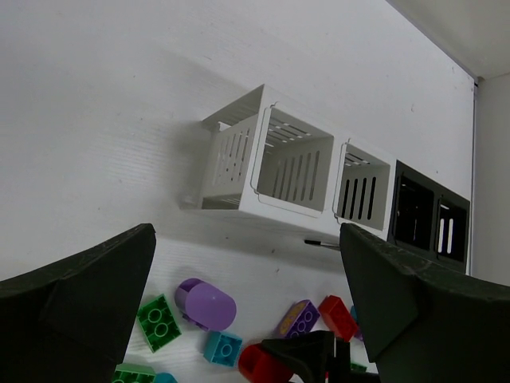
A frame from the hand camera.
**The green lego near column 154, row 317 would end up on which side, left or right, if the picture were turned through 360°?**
left

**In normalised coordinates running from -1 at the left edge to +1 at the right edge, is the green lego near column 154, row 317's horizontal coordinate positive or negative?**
negative

